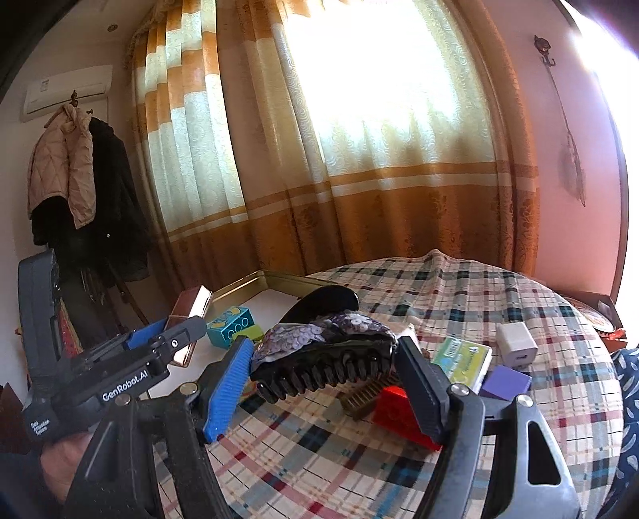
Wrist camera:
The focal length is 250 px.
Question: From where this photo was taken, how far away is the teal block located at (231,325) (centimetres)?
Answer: 31.5

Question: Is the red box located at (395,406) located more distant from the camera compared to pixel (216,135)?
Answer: no

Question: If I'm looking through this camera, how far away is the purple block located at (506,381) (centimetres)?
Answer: 14.8

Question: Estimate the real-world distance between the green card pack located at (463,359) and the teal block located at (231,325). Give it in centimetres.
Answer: 28.3

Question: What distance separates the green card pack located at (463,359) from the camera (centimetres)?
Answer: 18.5

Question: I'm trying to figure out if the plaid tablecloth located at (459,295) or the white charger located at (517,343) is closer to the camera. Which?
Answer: white charger

